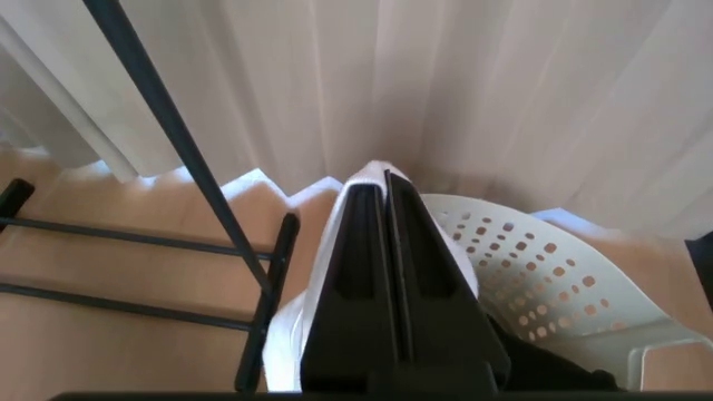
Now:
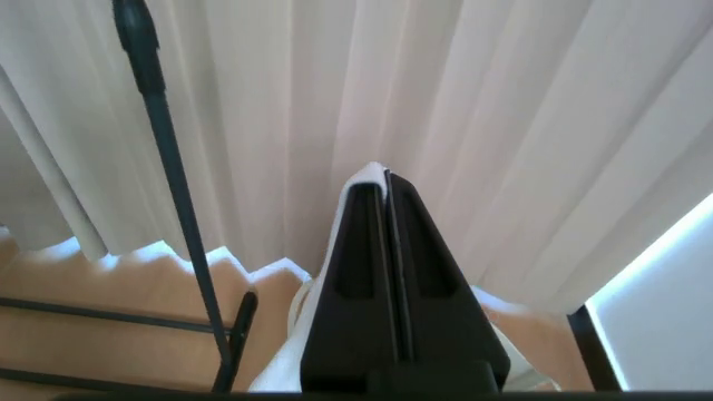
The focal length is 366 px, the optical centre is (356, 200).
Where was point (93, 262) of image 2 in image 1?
[126, 183]
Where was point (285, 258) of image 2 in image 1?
[329, 177]
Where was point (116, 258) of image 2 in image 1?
[151, 180]
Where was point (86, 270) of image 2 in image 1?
[122, 191]
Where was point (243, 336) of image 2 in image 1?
[284, 261]
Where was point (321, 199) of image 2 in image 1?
[365, 97]
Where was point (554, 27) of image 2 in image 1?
out of view
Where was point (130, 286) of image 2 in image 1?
[168, 209]
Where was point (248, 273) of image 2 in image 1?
[287, 196]
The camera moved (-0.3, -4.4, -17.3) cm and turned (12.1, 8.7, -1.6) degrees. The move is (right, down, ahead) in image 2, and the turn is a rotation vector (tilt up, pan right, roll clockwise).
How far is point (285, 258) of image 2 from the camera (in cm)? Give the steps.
In image 1: (329, 177)
Lens distortion: small
Without the rotation = (329, 177) rotated by (-12.1, -8.7, 1.6) degrees = (271, 254)
Shift in x = 271 - 285 = -14 px
Pixels from centre = 271 - 356 = -85 px
Depth = (focal length * move right - pixels from centre * move ahead) / shift = (366 * (-0.3) - (-85) * (-17.3)) / (-14) = (-109.8 - 1470.5) / (-14) = -1580.3 / (-14) = 112.9 cm
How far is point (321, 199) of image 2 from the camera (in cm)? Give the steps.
In image 1: (365, 97)
Lens distortion: small
Without the rotation = (365, 97) rotated by (-12.1, -8.7, 1.6) degrees = (311, 176)
Shift in y = 176 - 199 = -23 px
Pixels from centre = 176 - 200 = -24 px
Depth = (focal length * move down - pixels from centre * move ahead) / shift = (366 * (-4.4) - (-24) * (-17.3)) / (-23) = (-1610.4 - 415.2) / (-23) = -2025.6 / (-23) = 88.1 cm
